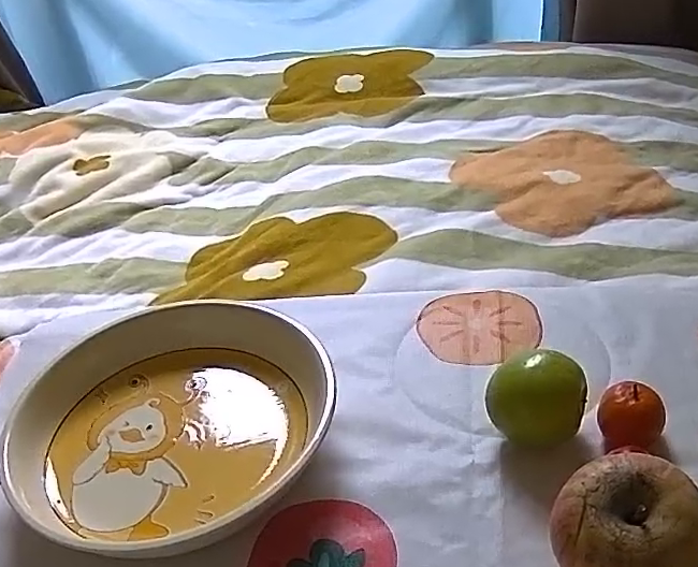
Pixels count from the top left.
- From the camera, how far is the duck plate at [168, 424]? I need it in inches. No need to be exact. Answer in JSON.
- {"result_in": 18}
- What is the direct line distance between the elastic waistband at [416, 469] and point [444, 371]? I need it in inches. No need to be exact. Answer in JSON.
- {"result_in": null}
